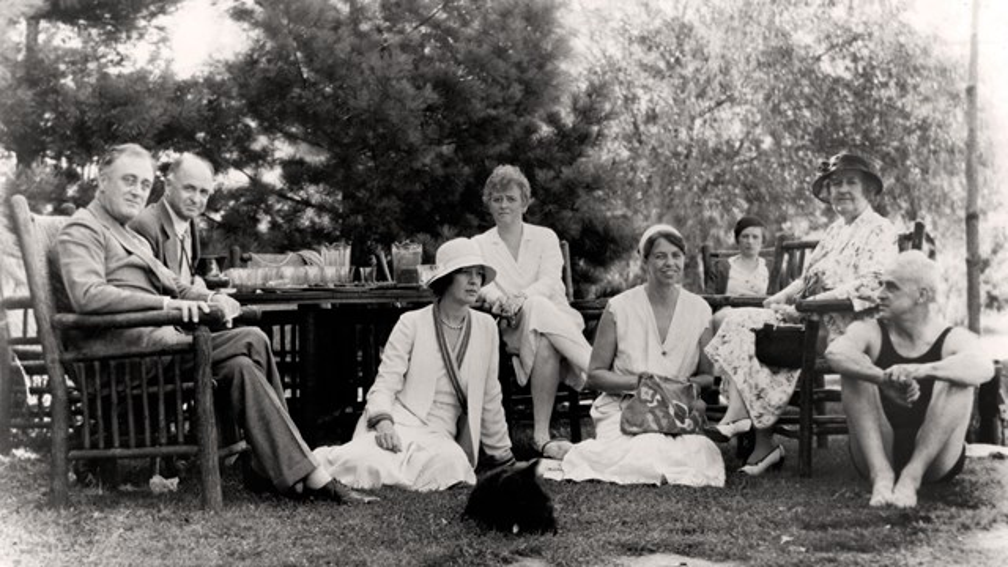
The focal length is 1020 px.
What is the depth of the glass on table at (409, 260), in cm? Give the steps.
Opposite edges: (407, 241), (407, 283)
Physical size ~ 23.5 cm
Apparent size = 283 - 241 = 42 px
Distance = focal length * physical size / apparent size = 1020 * 23.5 / 42 = 570.7 cm
